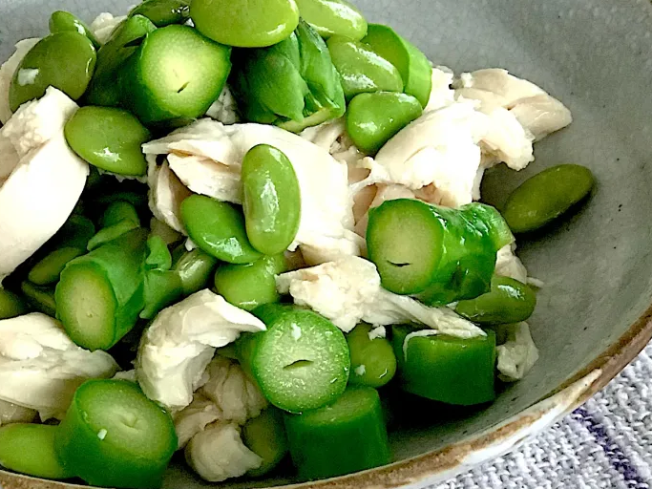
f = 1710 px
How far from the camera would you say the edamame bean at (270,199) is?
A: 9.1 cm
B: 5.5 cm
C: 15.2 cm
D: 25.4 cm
D
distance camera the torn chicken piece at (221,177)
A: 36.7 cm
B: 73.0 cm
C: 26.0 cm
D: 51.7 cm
C
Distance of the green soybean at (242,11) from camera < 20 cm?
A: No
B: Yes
A
